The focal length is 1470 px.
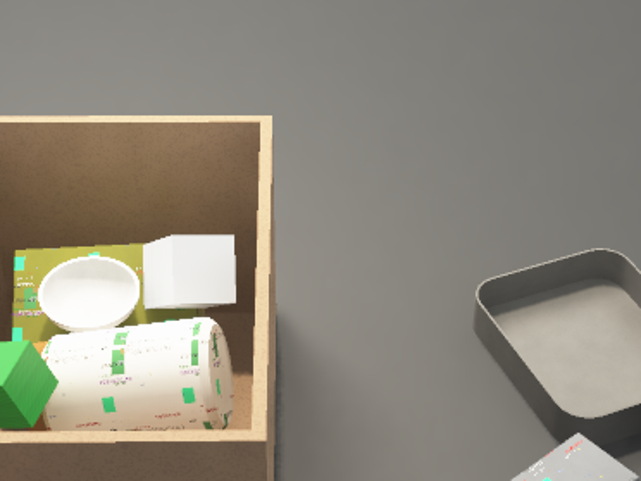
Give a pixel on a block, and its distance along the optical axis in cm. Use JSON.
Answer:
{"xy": [190, 271], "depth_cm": 111.9}

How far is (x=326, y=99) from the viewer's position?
167.8cm

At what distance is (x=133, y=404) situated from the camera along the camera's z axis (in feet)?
3.522

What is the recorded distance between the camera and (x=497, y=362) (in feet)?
4.400

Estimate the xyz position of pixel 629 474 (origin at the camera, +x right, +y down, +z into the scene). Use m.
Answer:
(0.241, 0.182, 1.138)

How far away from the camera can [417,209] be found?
151.9cm

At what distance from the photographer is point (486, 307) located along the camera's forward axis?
4.573 ft

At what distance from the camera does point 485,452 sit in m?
1.255

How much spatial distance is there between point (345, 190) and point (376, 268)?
0.426 ft

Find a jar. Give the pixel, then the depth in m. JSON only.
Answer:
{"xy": [140, 378], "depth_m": 1.072}

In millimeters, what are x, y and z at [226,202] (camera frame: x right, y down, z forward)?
(-83, -34, 1307)

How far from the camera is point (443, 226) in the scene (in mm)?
1497

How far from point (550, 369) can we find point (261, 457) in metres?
0.434

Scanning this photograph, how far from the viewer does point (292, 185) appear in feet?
5.087

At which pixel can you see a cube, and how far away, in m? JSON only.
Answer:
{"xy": [7, 385], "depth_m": 1.025}
